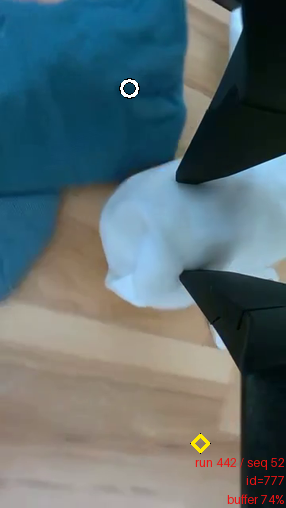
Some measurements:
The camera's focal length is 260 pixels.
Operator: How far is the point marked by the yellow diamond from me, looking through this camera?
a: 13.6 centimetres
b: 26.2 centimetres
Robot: a: 13.6 centimetres
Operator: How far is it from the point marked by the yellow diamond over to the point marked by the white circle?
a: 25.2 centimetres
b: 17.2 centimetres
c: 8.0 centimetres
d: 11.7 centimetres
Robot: b: 17.2 centimetres
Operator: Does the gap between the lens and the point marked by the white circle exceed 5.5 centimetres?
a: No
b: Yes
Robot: b: Yes
